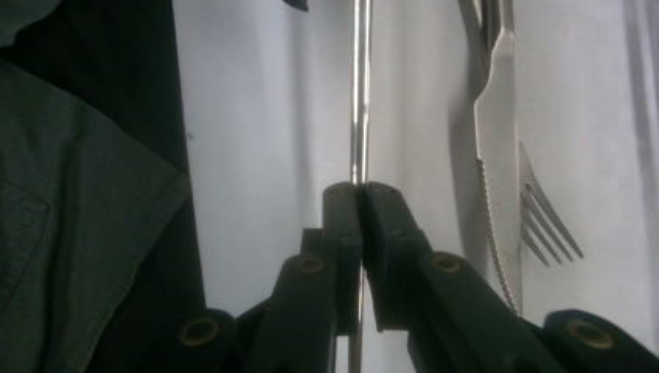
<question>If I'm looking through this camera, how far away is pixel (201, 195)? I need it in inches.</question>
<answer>6.0 inches.</answer>
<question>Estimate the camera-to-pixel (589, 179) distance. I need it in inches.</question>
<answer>6.7 inches.</answer>
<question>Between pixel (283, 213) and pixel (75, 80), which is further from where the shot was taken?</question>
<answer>Pixel (75, 80).</answer>
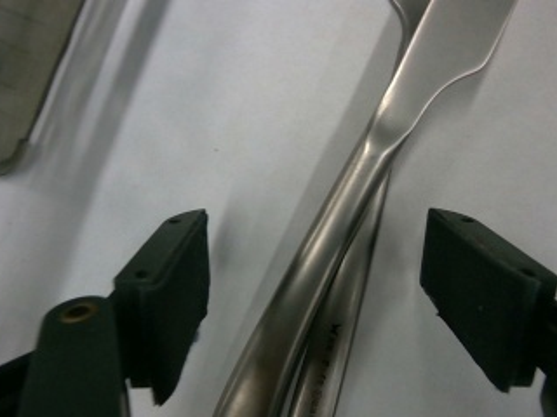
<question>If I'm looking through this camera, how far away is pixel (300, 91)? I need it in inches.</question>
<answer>4.5 inches.</answer>
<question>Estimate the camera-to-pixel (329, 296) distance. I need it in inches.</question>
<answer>4.3 inches.</answer>
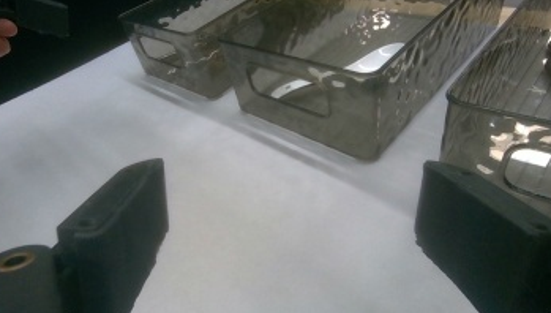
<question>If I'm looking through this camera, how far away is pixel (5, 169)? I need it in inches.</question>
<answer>13.3 inches.</answer>
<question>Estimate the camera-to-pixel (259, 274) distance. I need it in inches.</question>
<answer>8.2 inches.</answer>
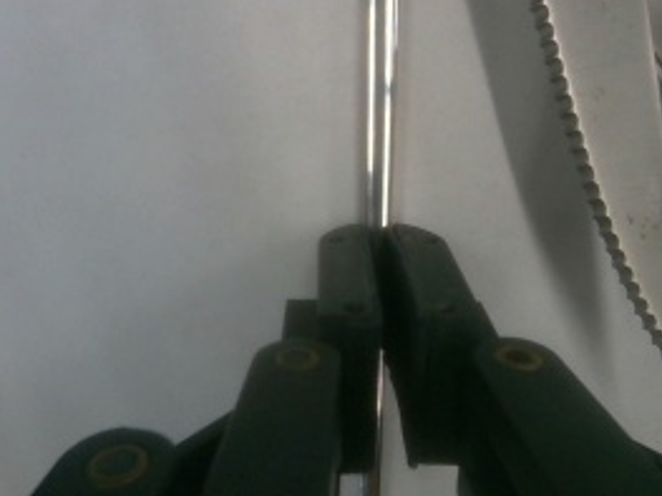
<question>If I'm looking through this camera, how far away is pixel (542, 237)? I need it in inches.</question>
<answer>4.3 inches.</answer>
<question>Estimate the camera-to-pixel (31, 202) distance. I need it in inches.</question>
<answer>4.2 inches.</answer>
